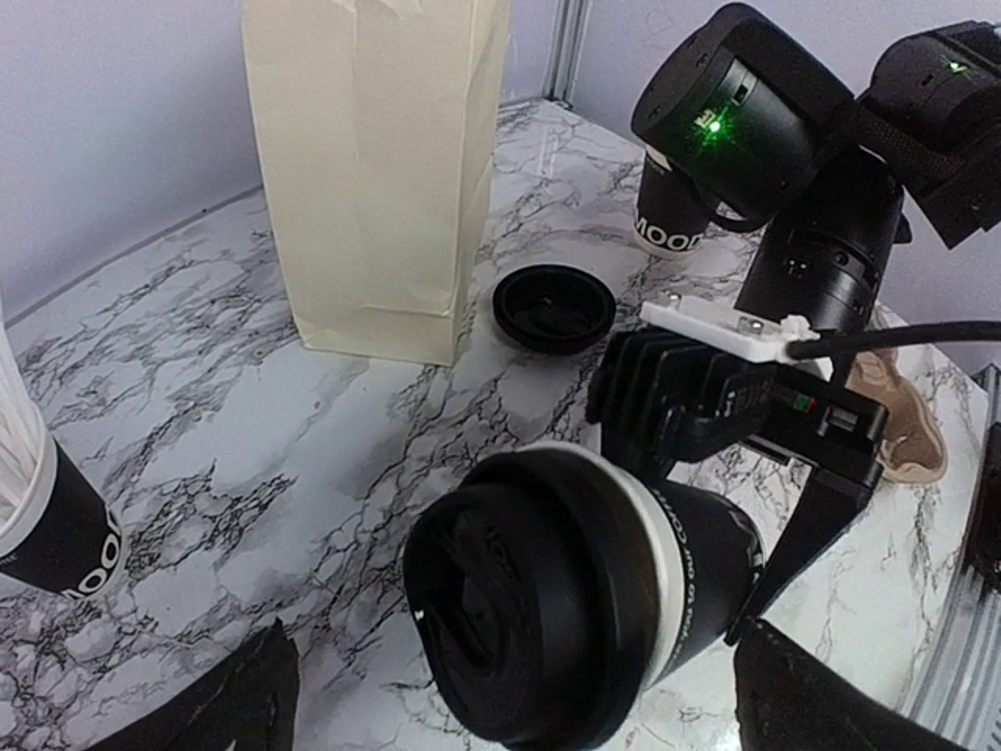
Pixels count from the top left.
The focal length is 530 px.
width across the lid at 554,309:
9 cm
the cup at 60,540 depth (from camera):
18 cm
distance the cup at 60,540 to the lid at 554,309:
36 cm
